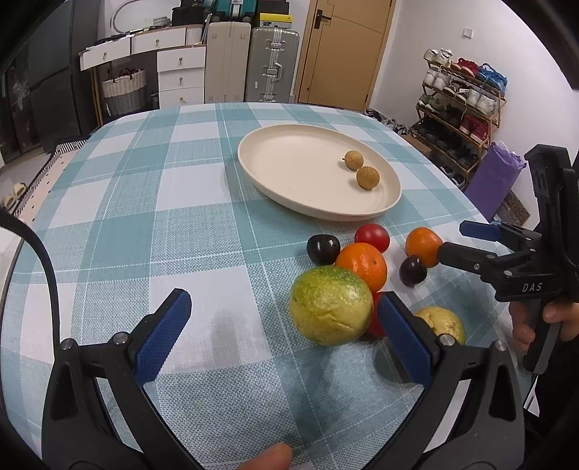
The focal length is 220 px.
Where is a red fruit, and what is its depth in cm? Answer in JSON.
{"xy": [371, 234], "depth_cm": 20.5}
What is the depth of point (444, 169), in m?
1.570
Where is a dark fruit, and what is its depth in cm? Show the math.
Position in the image: (322, 248)
Edge pixels: (306, 249), (340, 249)
Apparent size = 340 - 306 = 34 px
Actual size: about 3.0 cm
Depth = focal length * actual size / apparent size = 220 * 3.0 / 34 = 19.4 cm
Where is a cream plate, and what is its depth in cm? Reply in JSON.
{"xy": [294, 163], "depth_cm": 31.2}
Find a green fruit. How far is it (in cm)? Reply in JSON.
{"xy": [330, 300], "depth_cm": 12.3}
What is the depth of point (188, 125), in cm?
38.3
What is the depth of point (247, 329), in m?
0.154
